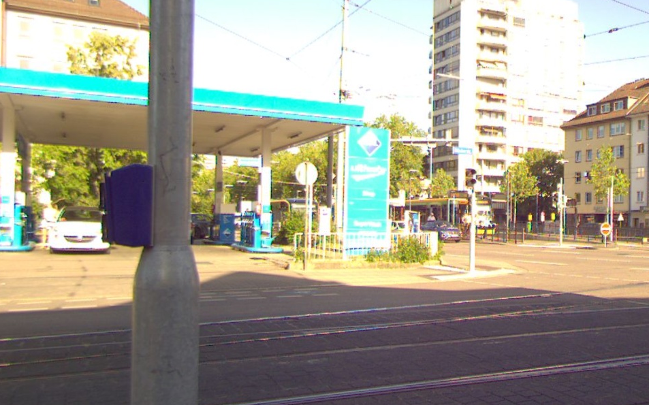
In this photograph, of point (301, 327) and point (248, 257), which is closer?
point (301, 327)

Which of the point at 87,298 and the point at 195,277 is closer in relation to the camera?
the point at 87,298

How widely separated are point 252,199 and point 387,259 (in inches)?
410

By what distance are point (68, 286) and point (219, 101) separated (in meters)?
9.78

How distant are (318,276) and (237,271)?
1952 mm

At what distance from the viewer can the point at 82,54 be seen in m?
55.8

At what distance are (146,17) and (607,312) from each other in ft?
28.6

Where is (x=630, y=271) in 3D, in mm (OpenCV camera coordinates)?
(8055, 1747, 16591)

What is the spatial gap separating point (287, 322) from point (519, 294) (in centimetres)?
474

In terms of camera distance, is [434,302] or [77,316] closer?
[77,316]

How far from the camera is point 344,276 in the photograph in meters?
16.1

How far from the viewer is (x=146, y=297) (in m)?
12.0

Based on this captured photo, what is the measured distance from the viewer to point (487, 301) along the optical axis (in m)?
10.2

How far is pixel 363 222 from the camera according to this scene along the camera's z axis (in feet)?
65.8

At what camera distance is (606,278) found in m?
14.3

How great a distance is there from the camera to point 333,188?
3297cm

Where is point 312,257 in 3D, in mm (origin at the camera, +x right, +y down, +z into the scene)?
(-270, 1428, 18383)

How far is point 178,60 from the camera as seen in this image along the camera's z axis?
1.96 meters

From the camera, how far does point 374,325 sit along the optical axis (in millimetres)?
8072

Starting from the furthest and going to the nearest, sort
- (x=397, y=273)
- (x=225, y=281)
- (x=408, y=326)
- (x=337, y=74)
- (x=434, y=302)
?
1. (x=337, y=74)
2. (x=397, y=273)
3. (x=225, y=281)
4. (x=434, y=302)
5. (x=408, y=326)

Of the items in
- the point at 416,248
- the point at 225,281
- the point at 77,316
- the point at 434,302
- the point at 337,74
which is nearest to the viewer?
the point at 77,316

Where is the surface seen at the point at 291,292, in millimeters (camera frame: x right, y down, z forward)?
(-574, 1598, 12702)

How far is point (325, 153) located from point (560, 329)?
27.4 meters
